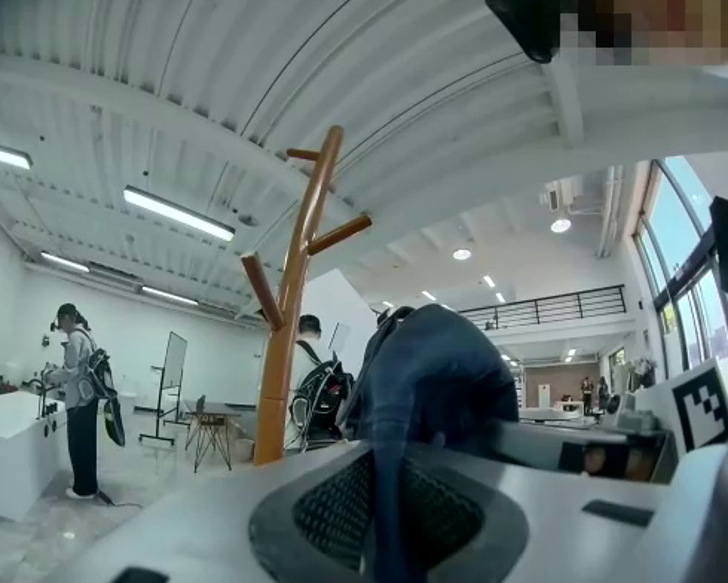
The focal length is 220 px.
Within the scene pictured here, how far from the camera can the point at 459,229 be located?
6883 mm

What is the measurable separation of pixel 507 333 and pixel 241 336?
8433mm

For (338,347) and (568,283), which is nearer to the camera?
(338,347)

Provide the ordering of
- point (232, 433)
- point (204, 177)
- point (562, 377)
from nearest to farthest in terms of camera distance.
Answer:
point (204, 177) → point (232, 433) → point (562, 377)

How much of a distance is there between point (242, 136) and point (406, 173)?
54.21 inches

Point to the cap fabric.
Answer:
[395, 540]

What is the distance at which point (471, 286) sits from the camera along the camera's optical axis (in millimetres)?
7666

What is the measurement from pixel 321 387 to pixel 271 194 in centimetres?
197.2

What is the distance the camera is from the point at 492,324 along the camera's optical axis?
23.464 feet

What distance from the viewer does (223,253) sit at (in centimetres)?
311.9

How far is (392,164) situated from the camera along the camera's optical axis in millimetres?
1802

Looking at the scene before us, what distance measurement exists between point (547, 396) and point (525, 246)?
7030 millimetres

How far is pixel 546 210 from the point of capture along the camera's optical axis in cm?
515.9

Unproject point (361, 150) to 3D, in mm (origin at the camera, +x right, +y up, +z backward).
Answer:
(-30, 1140, -1715)

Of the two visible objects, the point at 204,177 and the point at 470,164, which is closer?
the point at 470,164

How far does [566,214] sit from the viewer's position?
4.972 meters

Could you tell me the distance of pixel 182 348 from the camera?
3.747 metres

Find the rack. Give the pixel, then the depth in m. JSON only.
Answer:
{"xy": [286, 317], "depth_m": 0.249}

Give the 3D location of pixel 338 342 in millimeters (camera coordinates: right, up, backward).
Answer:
(-393, -755, -3258)
